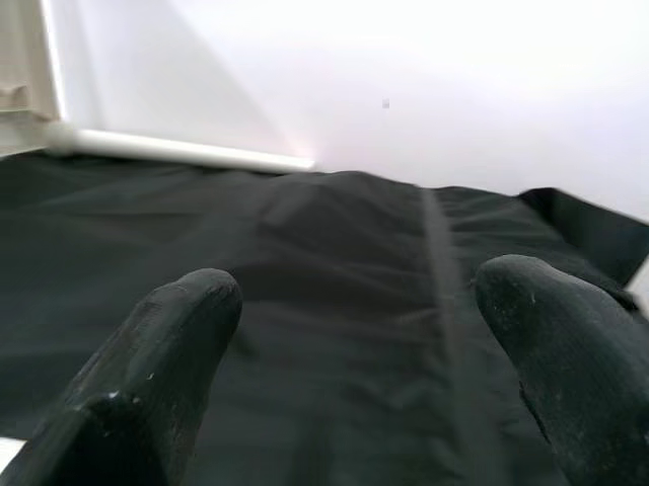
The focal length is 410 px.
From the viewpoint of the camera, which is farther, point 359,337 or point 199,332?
point 359,337

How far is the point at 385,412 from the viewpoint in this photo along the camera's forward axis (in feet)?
0.59

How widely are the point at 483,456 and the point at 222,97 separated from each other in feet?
1.84

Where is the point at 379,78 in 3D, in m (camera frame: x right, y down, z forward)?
(0.079, -0.213, 0.549)

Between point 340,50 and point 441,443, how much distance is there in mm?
507

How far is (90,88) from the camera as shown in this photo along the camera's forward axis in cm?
62.1

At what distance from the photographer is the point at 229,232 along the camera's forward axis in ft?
1.10

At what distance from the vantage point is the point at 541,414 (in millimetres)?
78

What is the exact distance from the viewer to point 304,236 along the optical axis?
0.34 meters

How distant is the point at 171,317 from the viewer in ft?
0.23

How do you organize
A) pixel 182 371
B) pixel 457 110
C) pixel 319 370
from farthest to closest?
pixel 457 110, pixel 319 370, pixel 182 371

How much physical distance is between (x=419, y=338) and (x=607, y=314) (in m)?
0.17

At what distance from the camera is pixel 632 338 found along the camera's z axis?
0.06m

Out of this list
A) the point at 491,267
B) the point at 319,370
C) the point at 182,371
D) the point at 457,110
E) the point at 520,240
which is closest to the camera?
the point at 182,371

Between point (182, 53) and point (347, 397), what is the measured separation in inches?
22.11

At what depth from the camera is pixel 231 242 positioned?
321 mm

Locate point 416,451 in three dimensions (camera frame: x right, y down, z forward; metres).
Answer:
(0.038, 0.087, 0.164)

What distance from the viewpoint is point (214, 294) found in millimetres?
88

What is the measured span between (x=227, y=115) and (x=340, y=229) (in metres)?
0.33

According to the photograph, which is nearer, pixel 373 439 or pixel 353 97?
pixel 373 439

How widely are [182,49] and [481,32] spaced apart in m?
0.41

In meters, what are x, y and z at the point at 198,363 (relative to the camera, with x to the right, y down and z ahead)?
(-0.023, 0.024, 0.077)

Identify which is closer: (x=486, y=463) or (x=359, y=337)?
(x=486, y=463)
